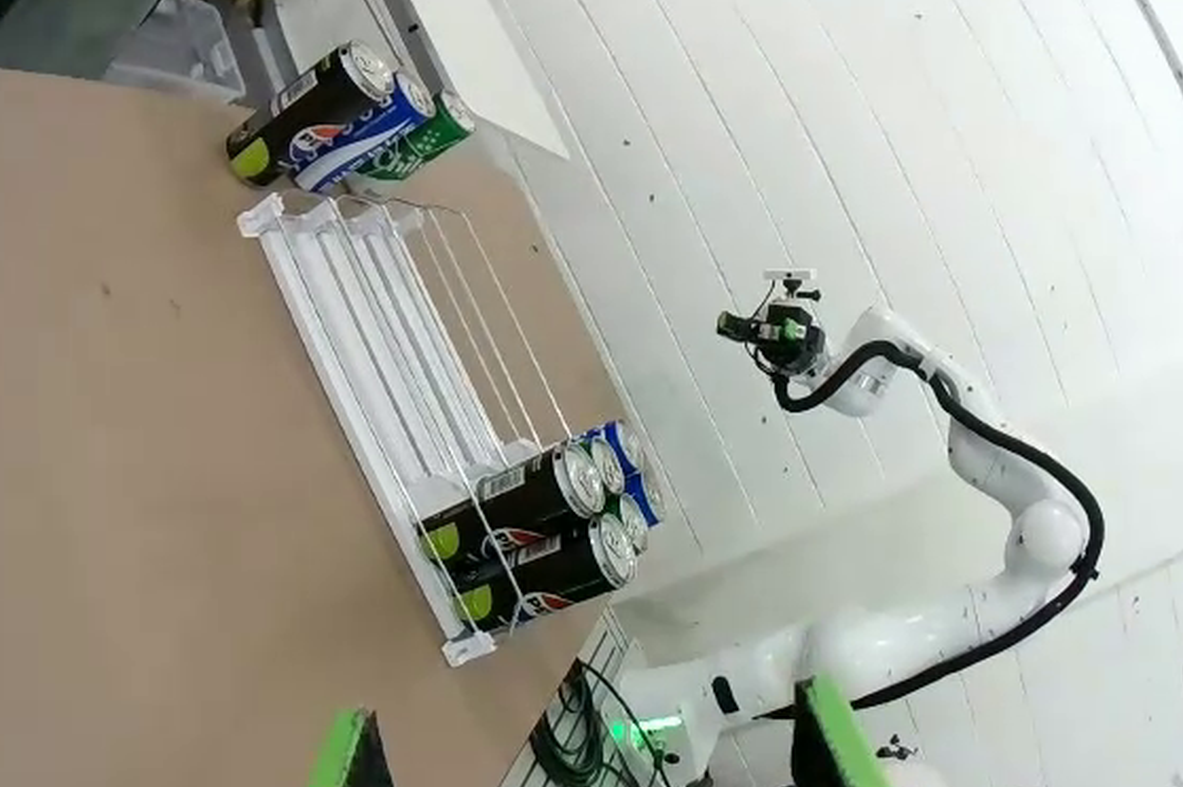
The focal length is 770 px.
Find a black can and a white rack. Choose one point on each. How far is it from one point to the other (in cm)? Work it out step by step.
Black can: at (574, 568), depth ≈ 53.3 cm
White rack: at (424, 436), depth ≈ 63.0 cm
Gap in the image plane ≈ 16.3 cm
Depth gap = 63.0 − 53.3 = 9.7 cm
Straight-line distance = √(gap in the image plane² + depth gap²) = √(16.3² + 9.7²) = 19.0 cm
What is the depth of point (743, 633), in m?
2.340
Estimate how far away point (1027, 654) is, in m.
2.242
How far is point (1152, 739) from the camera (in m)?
2.237
